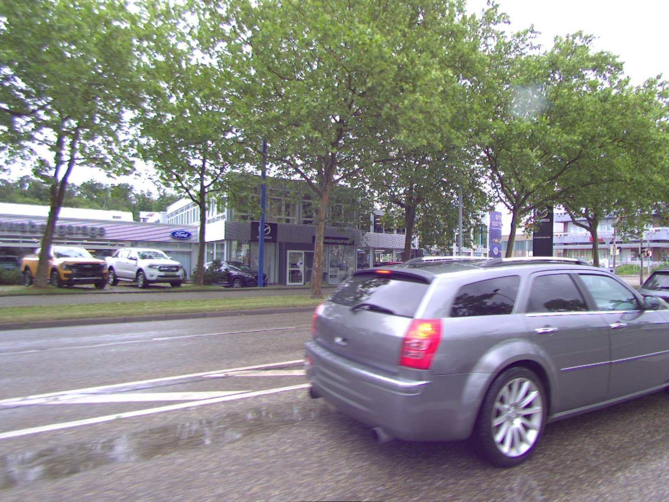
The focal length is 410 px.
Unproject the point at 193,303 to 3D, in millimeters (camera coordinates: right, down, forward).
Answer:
(-4432, 1580, 13033)

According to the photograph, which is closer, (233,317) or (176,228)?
(233,317)

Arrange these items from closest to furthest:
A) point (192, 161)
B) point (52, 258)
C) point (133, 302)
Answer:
point (133, 302) < point (52, 258) < point (192, 161)

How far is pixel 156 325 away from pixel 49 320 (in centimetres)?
285

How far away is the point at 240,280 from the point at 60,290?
865cm

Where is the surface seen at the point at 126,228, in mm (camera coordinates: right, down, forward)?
(-15158, -1575, 30364)

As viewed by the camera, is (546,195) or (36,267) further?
(546,195)

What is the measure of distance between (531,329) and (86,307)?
38.9 ft

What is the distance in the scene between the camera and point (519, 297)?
10.9 ft

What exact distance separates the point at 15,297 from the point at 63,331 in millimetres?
7007

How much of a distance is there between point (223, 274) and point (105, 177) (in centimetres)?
733

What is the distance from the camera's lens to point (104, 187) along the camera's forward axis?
1671cm

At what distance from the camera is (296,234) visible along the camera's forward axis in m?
29.2

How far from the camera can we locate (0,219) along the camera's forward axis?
86.9 feet

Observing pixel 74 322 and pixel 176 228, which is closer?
pixel 74 322

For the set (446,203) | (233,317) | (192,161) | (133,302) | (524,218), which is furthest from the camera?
(524,218)

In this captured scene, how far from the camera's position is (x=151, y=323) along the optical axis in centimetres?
966

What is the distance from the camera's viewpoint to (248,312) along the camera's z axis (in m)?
12.0

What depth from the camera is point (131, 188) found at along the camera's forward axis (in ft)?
56.0

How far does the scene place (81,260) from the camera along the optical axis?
17255 mm

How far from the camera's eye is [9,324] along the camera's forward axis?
9.50 meters

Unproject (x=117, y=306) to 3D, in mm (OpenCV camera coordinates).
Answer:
(-6129, 1519, 11755)

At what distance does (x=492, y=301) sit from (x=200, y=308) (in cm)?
924
